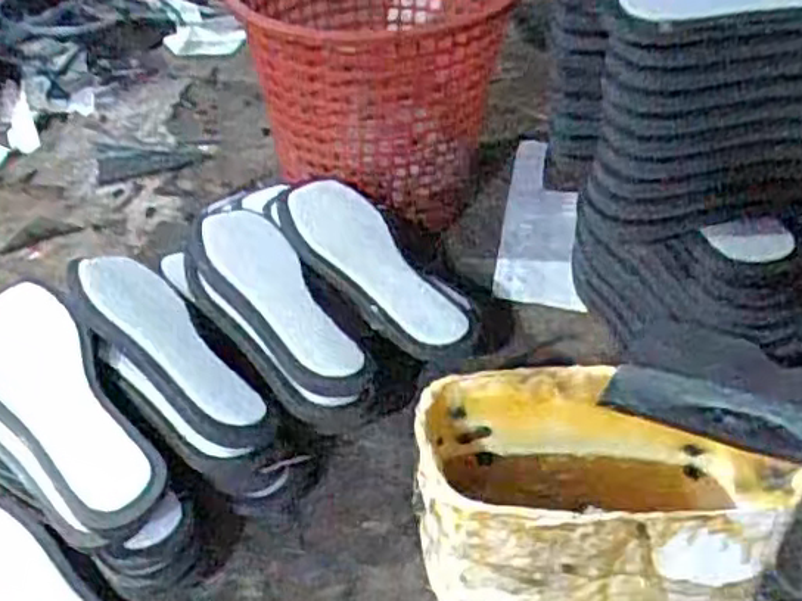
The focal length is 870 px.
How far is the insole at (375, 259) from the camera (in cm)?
70.6
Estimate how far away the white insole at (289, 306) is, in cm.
66.3
